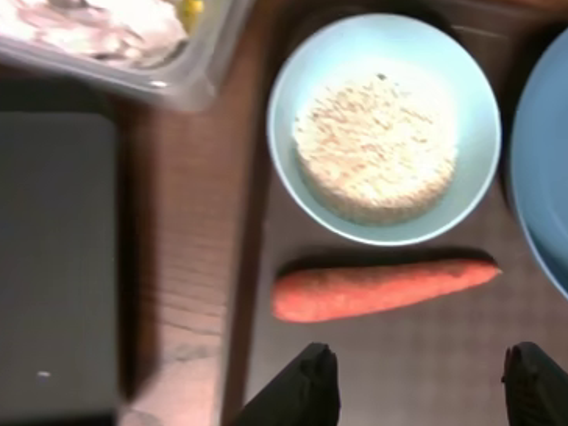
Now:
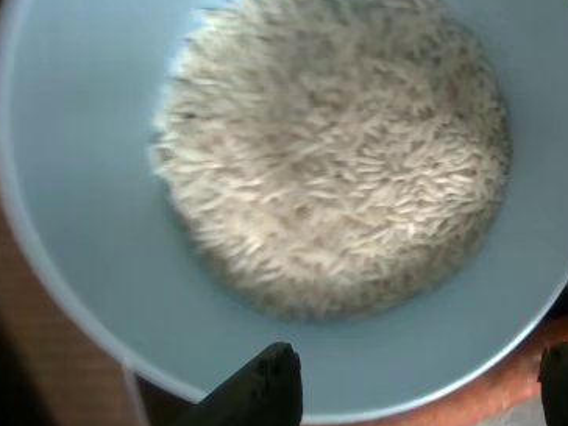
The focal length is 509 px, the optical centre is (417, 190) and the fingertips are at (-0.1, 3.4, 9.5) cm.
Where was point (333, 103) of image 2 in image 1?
[384, 125]
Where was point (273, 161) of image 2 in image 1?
[353, 141]
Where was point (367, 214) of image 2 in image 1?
[390, 175]
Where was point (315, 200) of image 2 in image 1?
[369, 162]
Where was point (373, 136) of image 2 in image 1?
[399, 143]
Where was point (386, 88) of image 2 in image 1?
[408, 125]
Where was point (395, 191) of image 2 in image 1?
[404, 169]
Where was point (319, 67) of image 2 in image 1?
[382, 110]
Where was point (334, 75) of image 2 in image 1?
[387, 114]
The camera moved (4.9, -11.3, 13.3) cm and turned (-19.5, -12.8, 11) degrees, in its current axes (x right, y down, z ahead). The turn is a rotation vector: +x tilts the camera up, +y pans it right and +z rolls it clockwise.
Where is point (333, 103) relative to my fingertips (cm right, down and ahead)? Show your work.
Same point in image 1: (384, 125)
Lens distortion: small
Corrected for the turn = (384, 125) rotated by (19.5, 12.8, -11) degrees = (470, -71)
Disparity in y = -71 - 103 = -174 px
Pixels from centre = -71 - 190 = -261 px
Depth = (focal length * move down - pixels from centre * move ahead) / disparity = (509 * (-11.3) - (-261) * 13.3) / (-174) = (-5751.7 - (-3471.3)) / (-174) = -2280.4 / (-174) = 13.1 cm
Right of the camera = (x - centre x) * depth / focal length = (333 - 417) * 13.1 / 509 = -2.2 cm
Down from the camera = (y - centre y) * depth / focal length = (103 - 190) * 13.1 / 509 = -2.2 cm
Offset = (right, down, depth) - fingertips = (-2.2, -2.2, 13.1) - (-0.1, 3.4, 9.5) = (-2.1, -5.6, 3.6) cm
Is that point where the fingertips would close? no
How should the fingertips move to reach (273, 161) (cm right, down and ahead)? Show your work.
Same point in image 1: (353, 141)
Lens distortion: small
Corrected for the turn = (353, 141) rotated by (19.5, 12.8, -11) degrees = (440, -43)
Disparity in y = -43 - 161 = -204 px
Pixels from centre = -43 - 190 = -233 px
Depth = (focal length * move down - pixels from centre * move ahead) / disparity = (509 * (-11.3) - (-233) * 13.3) / (-204) = (-5751.7 - (-3098.9)) / (-204) = -2652.8 / (-204) = 13.0 cm
Right of the camera = (x - centre x) * depth / focal length = (273 - 417) * 13.0 / 509 = -3.7 cm
Down from the camera = (y - centre y) * depth / focal length = (161 - 190) * 13.0 / 509 = -0.7 cm
Offset = (right, down, depth) - fingertips = (-3.7, -0.7, 13.0) - (-0.1, 3.4, 9.5) = (-3.6, -4.1, 3.5) cm
Is that point where the fingertips would close? no
